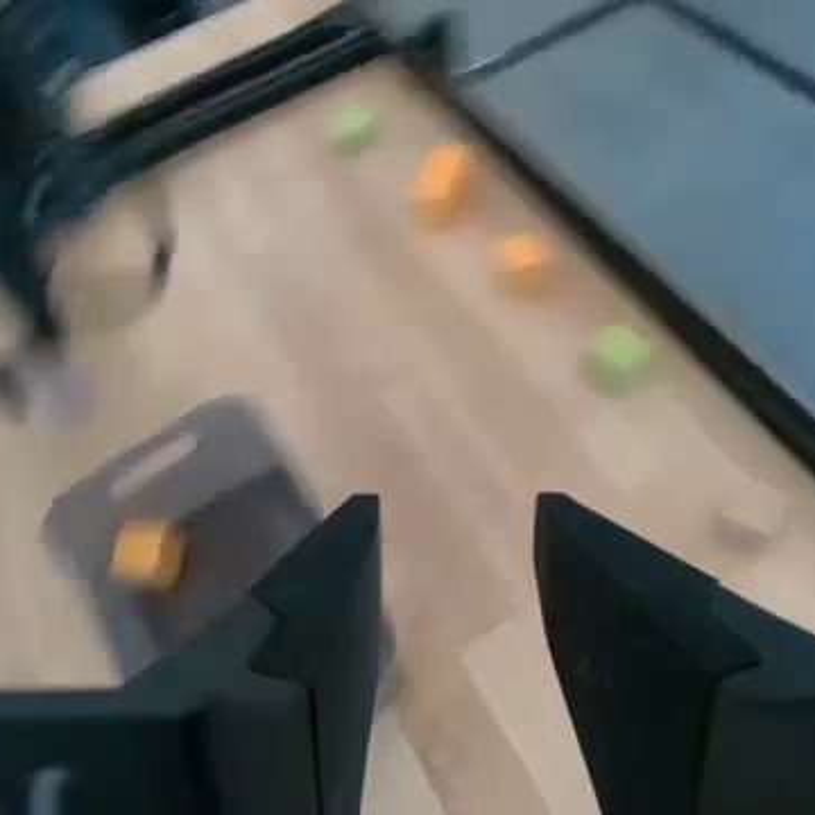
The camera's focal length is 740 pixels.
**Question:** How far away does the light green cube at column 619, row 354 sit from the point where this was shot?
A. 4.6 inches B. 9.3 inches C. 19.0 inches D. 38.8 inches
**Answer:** C.

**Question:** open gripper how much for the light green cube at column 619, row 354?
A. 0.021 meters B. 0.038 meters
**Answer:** B.

